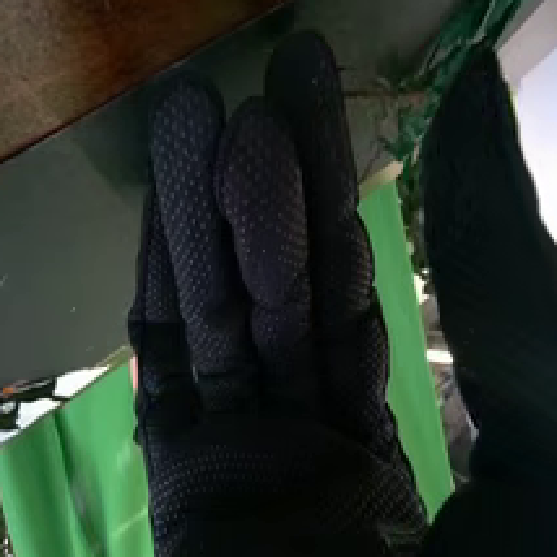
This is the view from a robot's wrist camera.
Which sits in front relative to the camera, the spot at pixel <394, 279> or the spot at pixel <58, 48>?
The spot at pixel <58, 48>
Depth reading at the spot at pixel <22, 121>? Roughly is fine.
About 3 in
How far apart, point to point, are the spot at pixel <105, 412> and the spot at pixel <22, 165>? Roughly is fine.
About 60 in
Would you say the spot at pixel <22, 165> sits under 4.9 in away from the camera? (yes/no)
Yes
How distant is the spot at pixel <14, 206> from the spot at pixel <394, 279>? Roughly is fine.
About 62 in
